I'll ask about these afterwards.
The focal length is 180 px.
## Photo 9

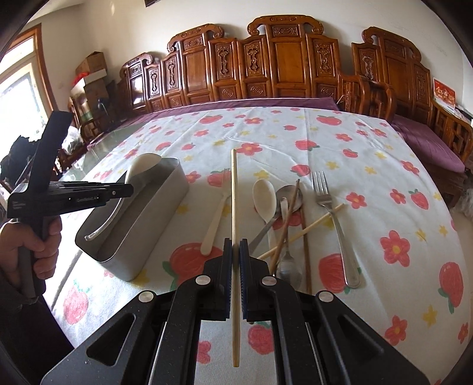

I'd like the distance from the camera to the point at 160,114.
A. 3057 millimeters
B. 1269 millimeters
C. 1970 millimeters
B
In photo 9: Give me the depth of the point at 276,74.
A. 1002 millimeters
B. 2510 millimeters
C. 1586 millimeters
A
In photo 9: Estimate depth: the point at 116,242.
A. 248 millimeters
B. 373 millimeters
A
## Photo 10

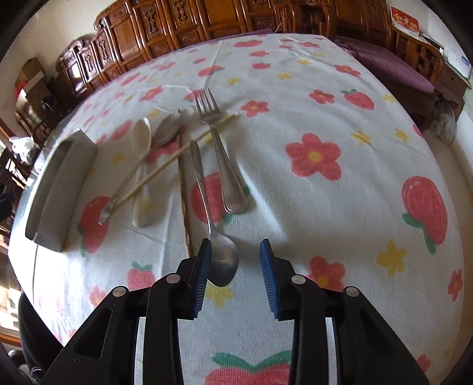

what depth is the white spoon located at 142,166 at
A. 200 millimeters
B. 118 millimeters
A
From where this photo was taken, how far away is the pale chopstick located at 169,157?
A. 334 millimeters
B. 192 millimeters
B
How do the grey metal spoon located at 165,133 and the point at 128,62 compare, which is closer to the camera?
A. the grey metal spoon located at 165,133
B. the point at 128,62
A
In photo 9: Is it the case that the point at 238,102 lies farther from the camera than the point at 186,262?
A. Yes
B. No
A
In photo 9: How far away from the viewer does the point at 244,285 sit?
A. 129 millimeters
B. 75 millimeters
B
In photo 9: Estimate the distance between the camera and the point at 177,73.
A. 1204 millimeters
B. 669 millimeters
A
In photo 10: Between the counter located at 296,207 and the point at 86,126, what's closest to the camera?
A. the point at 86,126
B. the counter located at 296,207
B
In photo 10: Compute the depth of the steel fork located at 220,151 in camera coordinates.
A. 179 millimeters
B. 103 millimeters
A
